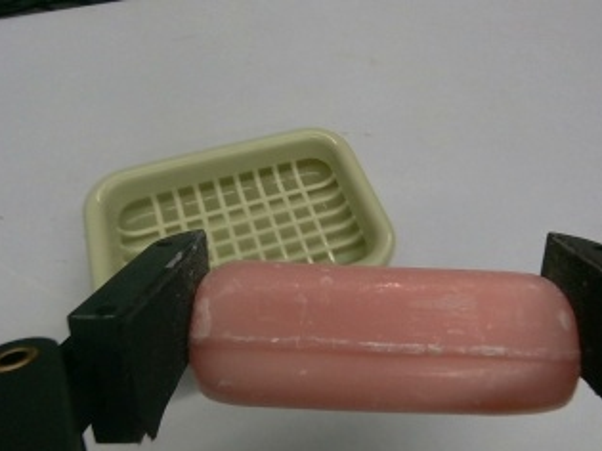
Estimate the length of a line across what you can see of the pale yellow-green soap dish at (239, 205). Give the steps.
Real span: about 12.1 cm
Opposite edges: (89, 217), (374, 195)
Apparent span = sqrt((374 - 89)^2 + (217 - 195)^2) = 286 px
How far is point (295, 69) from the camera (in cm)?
27.5
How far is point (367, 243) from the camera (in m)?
0.182
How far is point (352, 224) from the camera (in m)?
0.195
